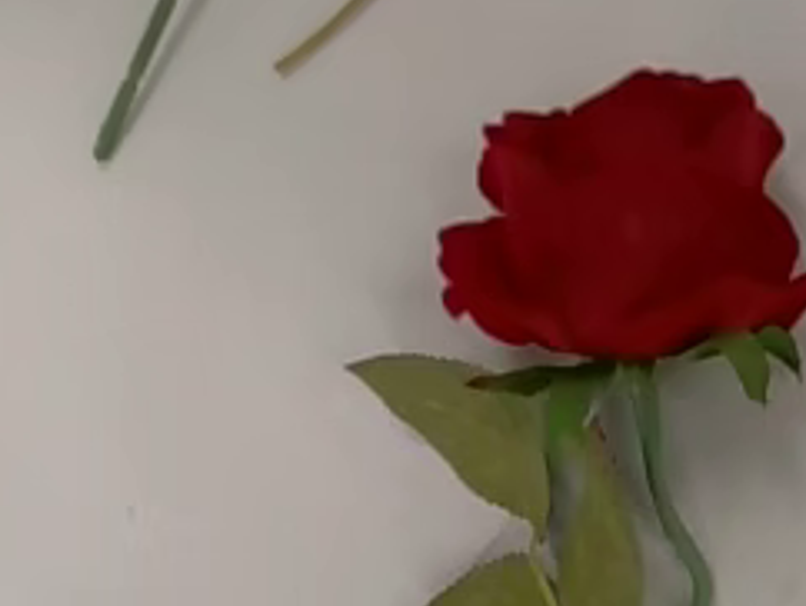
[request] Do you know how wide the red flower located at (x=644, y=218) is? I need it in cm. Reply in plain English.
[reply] The estimated width of the red flower located at (x=644, y=218) is 7.8 cm.
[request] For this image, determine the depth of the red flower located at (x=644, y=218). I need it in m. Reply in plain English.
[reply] The red flower located at (x=644, y=218) is at a depth of 0.276 m.
